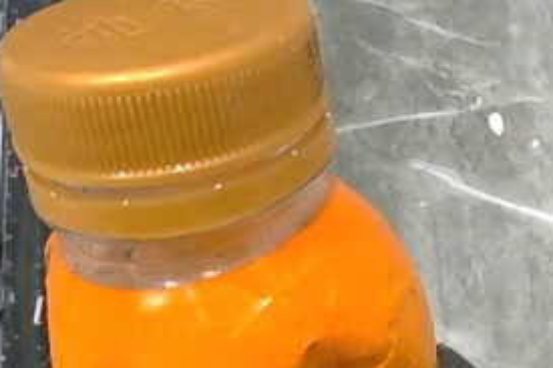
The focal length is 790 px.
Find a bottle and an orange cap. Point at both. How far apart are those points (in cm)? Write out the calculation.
Bottle: at (242, 342), depth ≈ 9.4 cm
Orange cap: at (165, 101), depth ≈ 8.1 cm
Gap in the image plane ≈ 2.7 cm
Depth gap = 9.4 - 8.1 = 1.3 cm
Total distance = √(gap in the image plane² + depth gap²) = √(2.7² + 1.3²) = 3.0 cm
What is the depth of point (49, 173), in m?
0.088
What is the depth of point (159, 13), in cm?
9.7
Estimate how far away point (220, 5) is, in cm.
9.7
